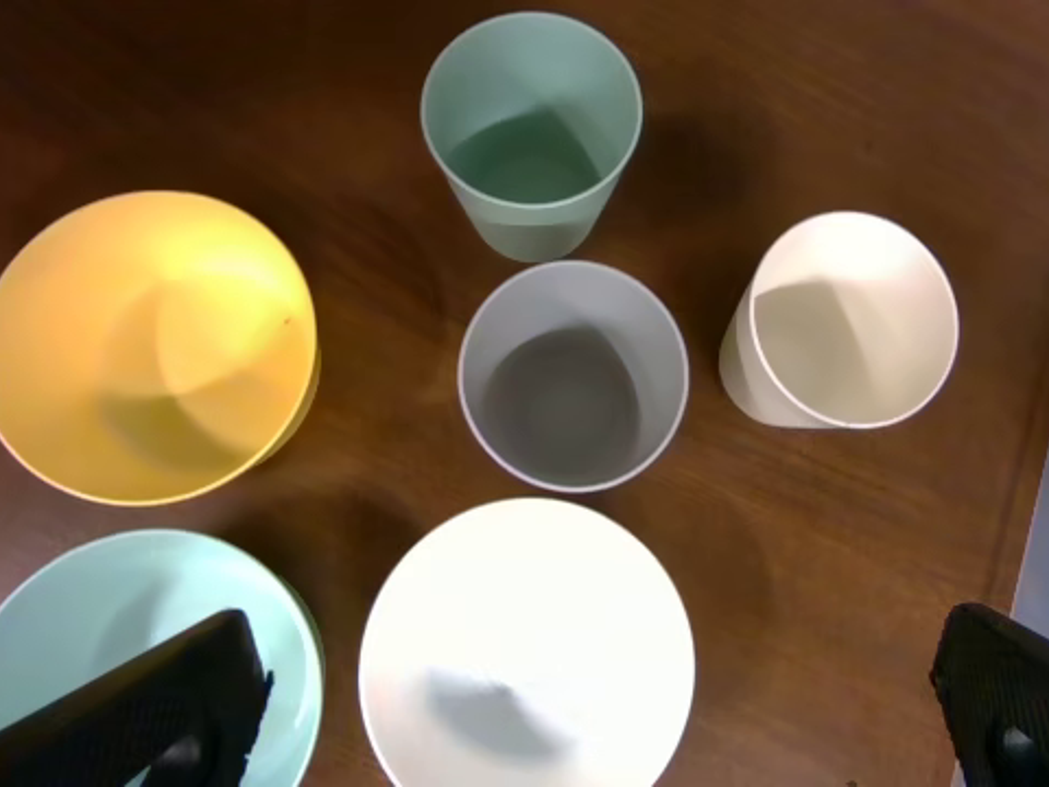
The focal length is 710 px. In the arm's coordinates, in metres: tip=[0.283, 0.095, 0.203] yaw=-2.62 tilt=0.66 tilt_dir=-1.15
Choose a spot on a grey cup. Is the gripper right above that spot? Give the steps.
Grey cup: pixel (573, 405)
Going straight down, the gripper lands at: (564, 573)
Gap right in the image ≈ 0.003 m
Gap up in the image ≈ 0.071 m
Image right, in the arm's axes = (cos(yaw), sin(yaw)) = (cos(-2.62), sin(-2.62)) = (-0.867, -0.498)
Image up, in the arm's axes = (-sin(yaw), cos(yaw)) = (0.498, -0.867)
Move = gap right * image right + gap up * image up = 0.003 * (-0.867, -0.498) + 0.071 * (0.498, -0.867) = (0.033, -0.063) m
Goal = tip + move = (0.283, 0.095) + (0.033, -0.063) = (0.316, 0.032) m
Distance to move = sqrt(0.033^2 + (-0.063)^2) = 0.071 m
Lined up (within 0.02 m)? 0.071 >= 0.02, so no
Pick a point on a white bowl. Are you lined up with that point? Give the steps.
White bowl: pixel (529, 656)
Going straight down, the gripper lands at: (564, 573)
Gap right in the image ≈ -0.013 m
Gap up in the image ≈ -0.035 m
Image right, in the arm's axes = (cos(yaw), sin(yaw)) = (cos(-2.62), sin(-2.62)) = (-0.867, -0.498)
Image up, in the arm's axes = (-sin(yaw), cos(yaw)) = (0.498, -0.867)
Move = gap right * image right + gap up * image up = -0.013 * (-0.867, -0.498) + (-0.035) * (0.498, -0.867) = (-0.006, 0.037) m
Goal = tip + move = (0.283, 0.095) + (-0.006, 0.037) = (0.277, 0.132) m
Distance to move = sqrt((-0.006)^2 + 0.037^2) = 0.037 m
Lined up (within 0.02 m)? 0.037 >= 0.02, so no
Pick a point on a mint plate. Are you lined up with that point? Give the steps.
Mint plate: pixel (60, 656)
Going straight down, the gripper lands at: (564, 573)
Gap right in the image ≈ -0.190 m
Gap up in the image ≈ -0.033 m
Image right, in the arm's axes = (cos(yaw), sin(yaw)) = (cos(-2.62), sin(-2.62)) = (-0.867, -0.498)
Image up, in the arm's axes = (-sin(yaw), cos(yaw)) = (0.498, -0.867)
Move = gap right * image right + gap up * image up = -0.190 * (-0.867, -0.498) + (-0.033) * (0.498, -0.867) = (0.148, 0.123) m
Goal = tip + move = (0.283, 0.095) + (0.148, 0.123) = (0.431, 0.218) m
Distance to move = sqrt(0.148^2 + 0.123^2) = 0.192 m
Lined up (within 0.02 m)? 0.192 >= 0.02, so no
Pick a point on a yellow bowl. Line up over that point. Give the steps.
Yellow bowl: pixel (147, 339)
Going straight down, the gripper lands at: (564, 573)
Gap right in the image ≈ -0.180 m
Gap up in the image ≈ 0.094 m
Image right, in the arm's axes = (cos(yaw), sin(yaw)) = (cos(-2.62), sin(-2.62)) = (-0.867, -0.498)
Image up, in the arm's axes = (-sin(yaw), cos(yaw)) = (0.498, -0.867)
Move = gap right * image right + gap up * image up = -0.180 * (-0.867, -0.498) + 0.094 * (0.498, -0.867) = (0.203, 0.008) m
Goal = tip + move = (0.283, 0.095) + (0.203, 0.008) = (0.486, 0.103) m
Distance to move = sqrt(0.203^2 + 0.008^2) = 0.203 m
Already lined up (within 0.02 m)? 0.203 >= 0.02, so no
